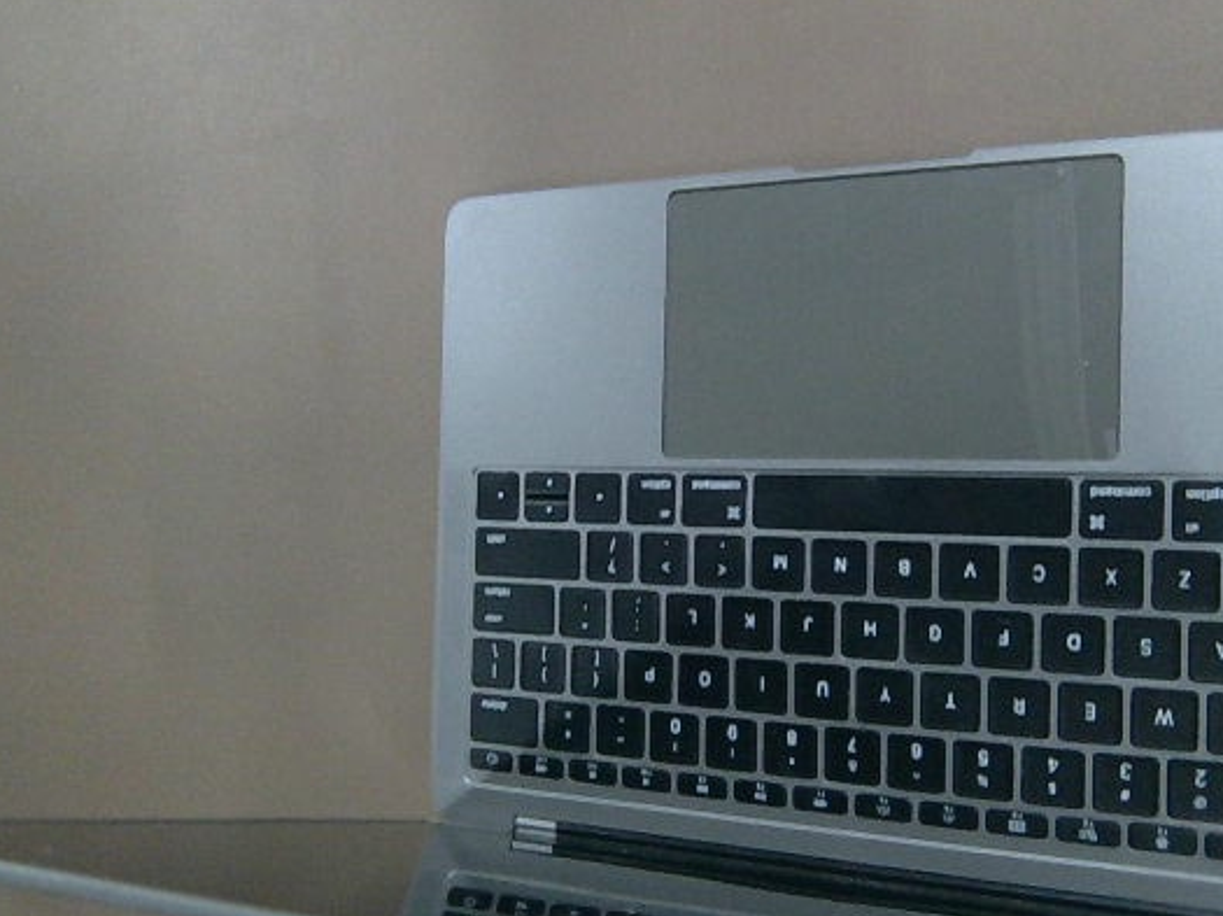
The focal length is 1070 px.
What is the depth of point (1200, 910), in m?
0.291
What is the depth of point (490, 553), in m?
0.370
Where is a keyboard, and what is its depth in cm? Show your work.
Position in the image: (1151, 670)
Edges: (935, 837), (943, 475)
Apparent size = √((943 − 935)² + (837 − 475)²) = 362 px
Actual size ≈ 10.6 cm
Distance = focal length × actual size / apparent size = 1070 × 10.6 / 362 = 31.3 cm
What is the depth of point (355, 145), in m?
0.399
